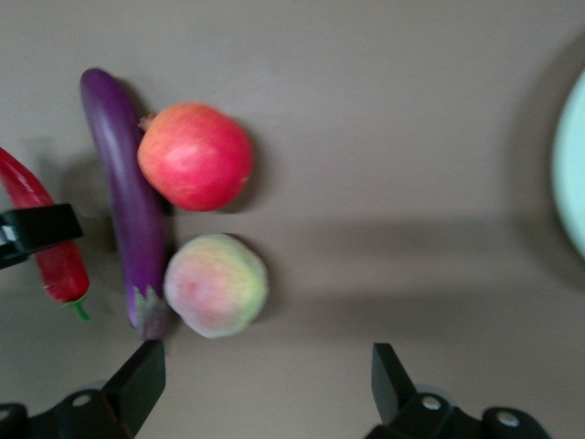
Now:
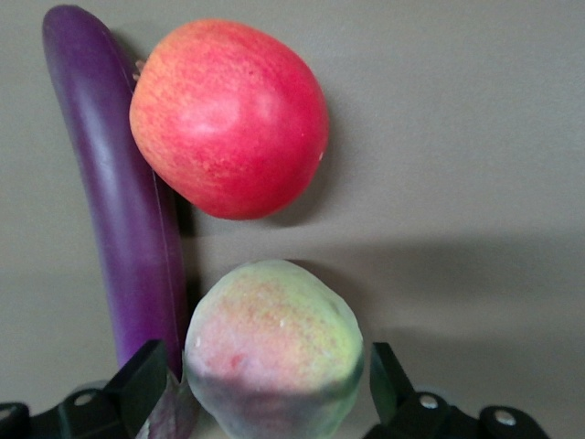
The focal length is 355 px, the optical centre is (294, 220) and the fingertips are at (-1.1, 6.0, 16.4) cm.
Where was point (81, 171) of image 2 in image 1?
[107, 176]
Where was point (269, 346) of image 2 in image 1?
[209, 279]
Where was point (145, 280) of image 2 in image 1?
[143, 242]
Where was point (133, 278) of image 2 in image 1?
[136, 241]
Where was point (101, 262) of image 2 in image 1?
[117, 230]
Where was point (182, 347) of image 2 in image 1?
[163, 280]
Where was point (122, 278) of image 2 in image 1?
[129, 240]
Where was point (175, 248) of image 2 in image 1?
[160, 223]
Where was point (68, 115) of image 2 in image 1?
[98, 143]
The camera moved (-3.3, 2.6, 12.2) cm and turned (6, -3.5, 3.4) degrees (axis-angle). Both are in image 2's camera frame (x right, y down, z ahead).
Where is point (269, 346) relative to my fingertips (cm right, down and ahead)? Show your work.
Match in image 1: (209, 279)
Lens distortion: small
Without the rotation = (209, 279) rotated by (-6, 3.5, -3.4) degrees = (235, 321)
Shift in x = 235 − 269 = -34 px
Pixels from centre = 235 − 294 = -59 px
Depth = (focal length × move right − pixels from centre × move ahead) ÷ shift = (355 × (-3.3) − (-59) × 12.2) ÷ (-34) = (-1171.5 − (-719.8)) ÷ (-34) = -451.7 ÷ (-34) = 13.3 cm
Right of the camera = (x − centre x) × depth ÷ focal length = (269 − 294) × 13.3 ÷ 355 = -0.9 cm
Down from the camera = (y − centre y) × depth ÷ focal length = (346 − 220) × 13.3 ÷ 355 = 4.7 cm
From the fingertips = (right, down, depth) − fingertips = (-0.9, 4.7, 13.3) − (-1.1, 6.0, 16.4) = (0.2, -1.3, -3.1) cm
Would the fingertips close on that exact spot? maybe
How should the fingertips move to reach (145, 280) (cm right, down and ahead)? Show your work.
Match in image 1: (143, 242)
Lens distortion: small, but there's too little parallax to triangulate reliably
Depth by eye ≈ 16.3 cm
Right of the camera = (x − centre x) × depth ÷ focal length = (145 − 294) × 16.3 ÷ 355 = -6.8 cm
Down from the camera = (y − centre y) × depth ÷ focal length = (280 − 220) × 16.3 ÷ 355 = 2.8 cm
From the fingertips = (right, down, depth) − fingertips = (-6.8, 2.8, 16.3) − (-1.1, 6.0, 16.4) = (-5.7, -3.2, -0.1) cm
Would the fingertips close on that exact spot? no
